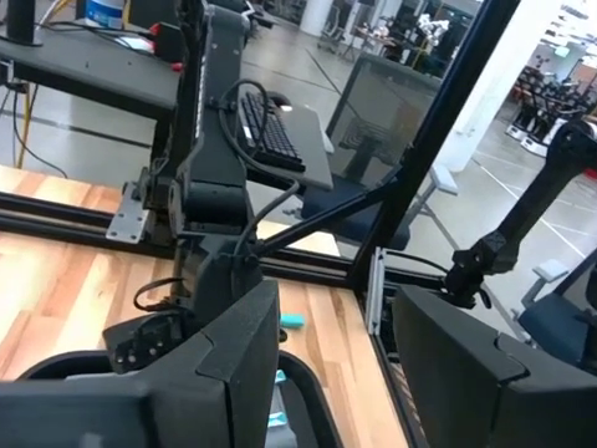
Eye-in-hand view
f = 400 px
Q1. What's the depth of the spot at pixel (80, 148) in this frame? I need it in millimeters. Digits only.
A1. 2466

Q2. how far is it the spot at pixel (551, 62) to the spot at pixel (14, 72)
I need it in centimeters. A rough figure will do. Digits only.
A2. 551

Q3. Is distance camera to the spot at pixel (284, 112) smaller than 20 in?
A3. nope

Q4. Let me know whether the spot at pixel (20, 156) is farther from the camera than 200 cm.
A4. nope

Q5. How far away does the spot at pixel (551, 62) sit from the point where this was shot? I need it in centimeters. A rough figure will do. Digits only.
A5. 471

